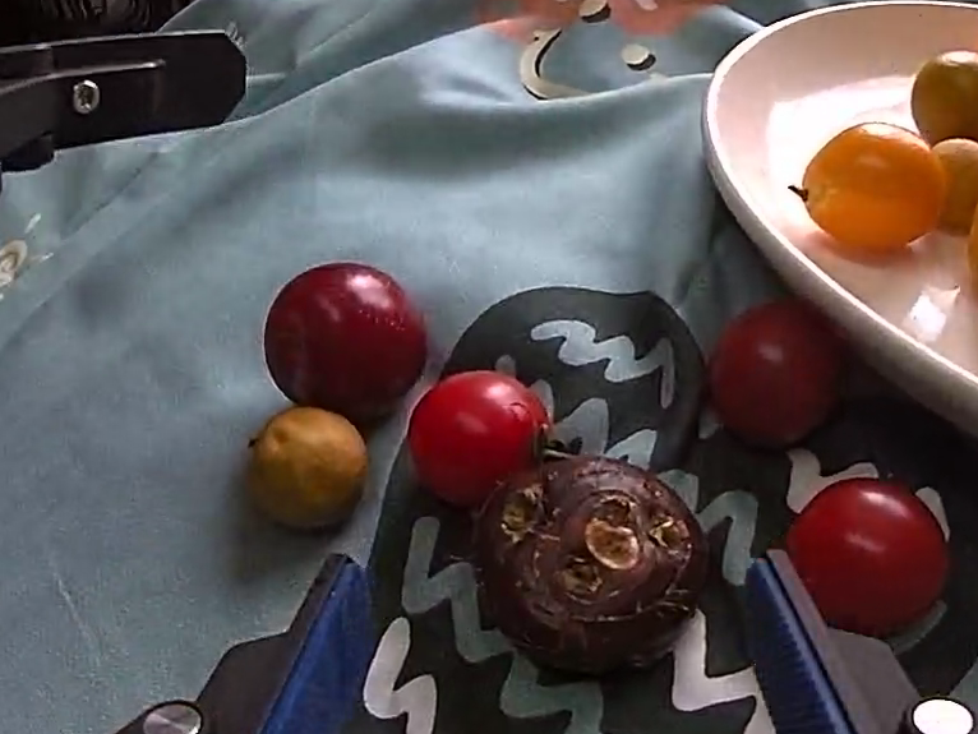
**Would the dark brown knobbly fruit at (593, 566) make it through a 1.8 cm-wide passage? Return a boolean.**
False

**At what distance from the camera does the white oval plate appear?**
25.8 cm.

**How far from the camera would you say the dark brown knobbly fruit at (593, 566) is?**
13.5 cm.

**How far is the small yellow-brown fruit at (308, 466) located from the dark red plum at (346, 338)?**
3.1 cm.

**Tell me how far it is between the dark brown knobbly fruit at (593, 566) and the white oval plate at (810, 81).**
20.3 cm.

